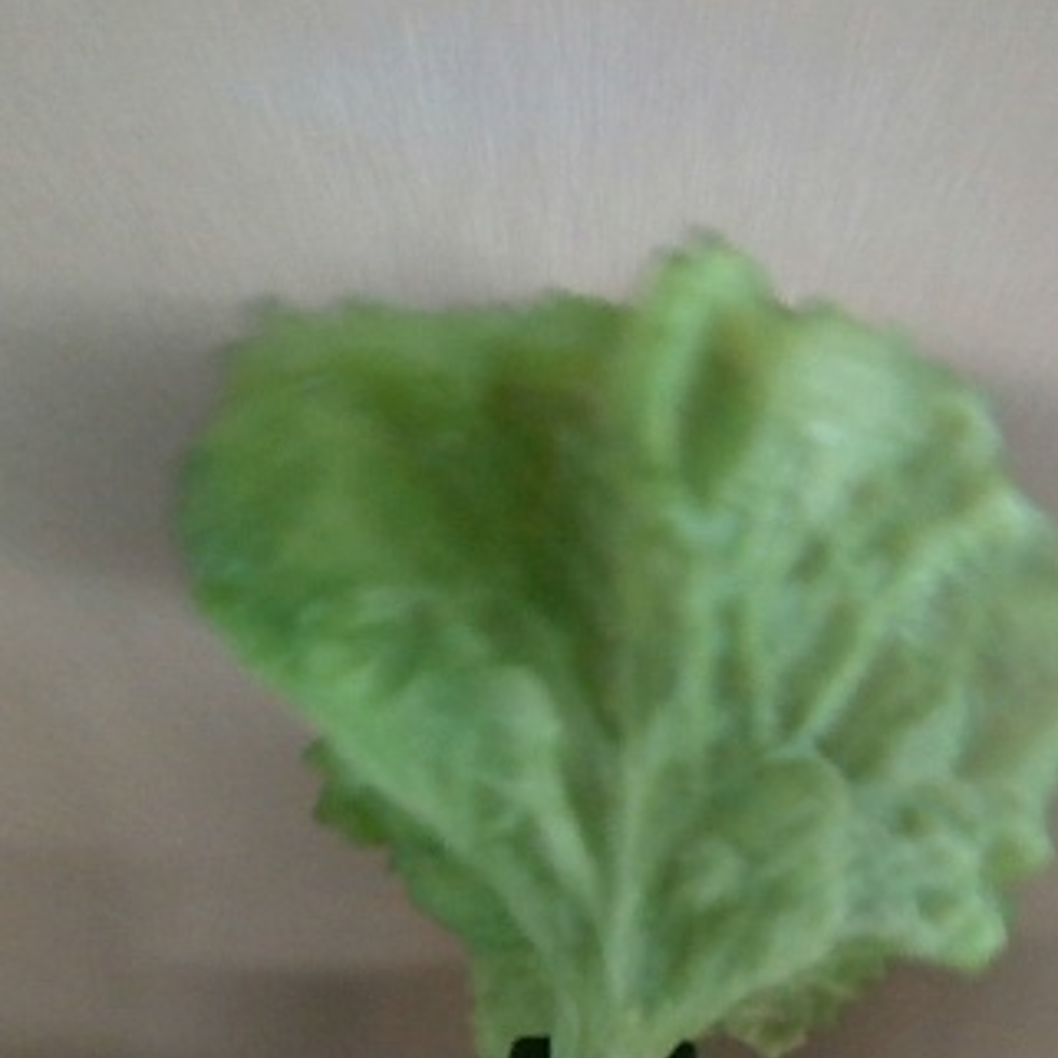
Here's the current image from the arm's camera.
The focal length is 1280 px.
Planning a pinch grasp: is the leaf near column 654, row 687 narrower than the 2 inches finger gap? nope
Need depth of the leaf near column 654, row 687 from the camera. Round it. ~15 centimetres
